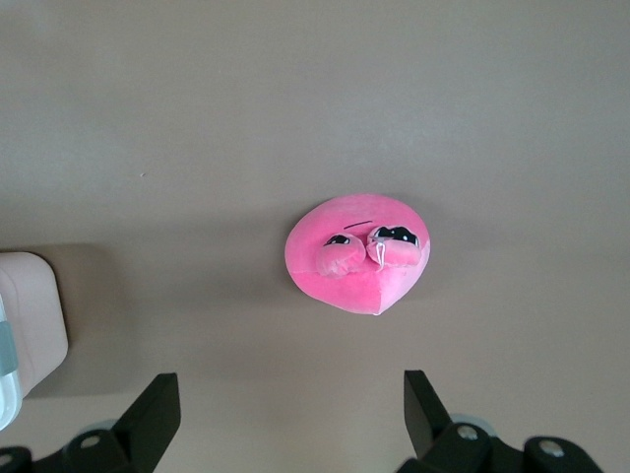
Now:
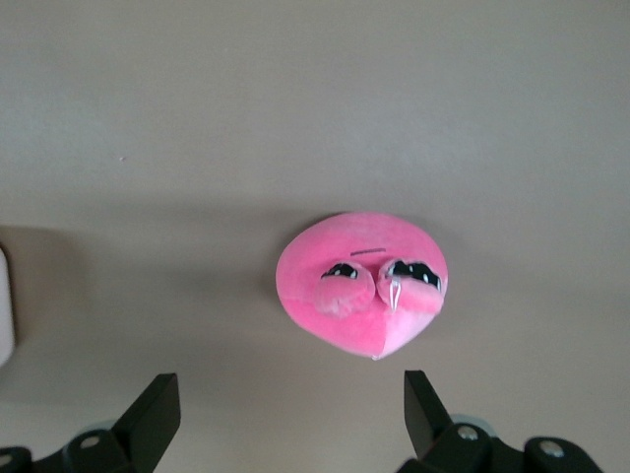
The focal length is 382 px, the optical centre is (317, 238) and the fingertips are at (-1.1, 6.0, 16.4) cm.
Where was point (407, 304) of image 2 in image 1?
[391, 259]
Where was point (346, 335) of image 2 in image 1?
[349, 296]
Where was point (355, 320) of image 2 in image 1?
[353, 281]
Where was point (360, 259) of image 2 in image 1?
[352, 231]
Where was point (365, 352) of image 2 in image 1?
[366, 310]
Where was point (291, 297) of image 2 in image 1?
[299, 271]
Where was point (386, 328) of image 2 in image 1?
[380, 285]
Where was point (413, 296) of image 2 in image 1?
[395, 252]
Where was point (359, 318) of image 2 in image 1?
[356, 278]
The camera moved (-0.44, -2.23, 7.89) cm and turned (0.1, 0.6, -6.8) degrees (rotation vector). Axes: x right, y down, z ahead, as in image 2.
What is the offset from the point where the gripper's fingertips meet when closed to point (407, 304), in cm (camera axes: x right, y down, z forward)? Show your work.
Match in image 1: (391, 259)
Lens distortion: small
Corrected for the turn = (391, 259) rotated by (-0.1, -0.6, 6.8) degrees = (384, 268)
Shift in y = 268 - 304 = -36 px
Pixels from centre = 268 - 238 = 30 px
Depth = (focal length · move down - pixels from centre · move ahead) / shift = (382 · (-2.23) - 30 · 7.89) / (-36) = (-851.86 - 236.7) / (-36) = -1088.56 / (-36) = 30.2 cm
Right of the camera = (x - centre x) · depth / focal length = (407 - 317) · 30.2 / 382 = 7.1 cm
Down from the camera = (y - centre y) · depth / focal length = (304 - 238) · 30.2 / 382 = 5.2 cm
Offset = (right, down, depth) - fingertips = (7.1, 5.2, 30.2) - (-1.1, 6.0, 16.4) = (8.2, -0.8, 13.8) cm
Would the fingertips close on that exact spot? no
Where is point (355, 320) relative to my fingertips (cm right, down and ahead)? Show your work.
Match in image 1: (353, 281)
Lens distortion: small
Corrected for the turn = (353, 281) rotated by (-0.1, -0.6, 6.8) degrees = (344, 285)
Shift in y = 285 - 320 = -35 px
Pixels from centre = 285 - 238 = 47 px
Depth = (focal length · move down - pixels from centre · move ahead) / shift = (382 · (-2.23) - 47 · 7.89) / (-35) = (-851.86 - 370.83) / (-35) = -1222.69 / (-35) = 34.9 cm
Right of the camera = (x - centre x) · depth / focal length = (355 - 317) · 34.9 / 382 = 3.5 cm
Down from the camera = (y - centre y) · depth / focal length = (320 - 238) · 34.9 / 382 = 7.5 cm
Offset = (right, down, depth) - fingertips = (3.5, 7.5, 34.9) - (-1.1, 6.0, 16.4) = (4.6, 1.5, 18.5) cm
Would the fingertips close on that exact spot? no
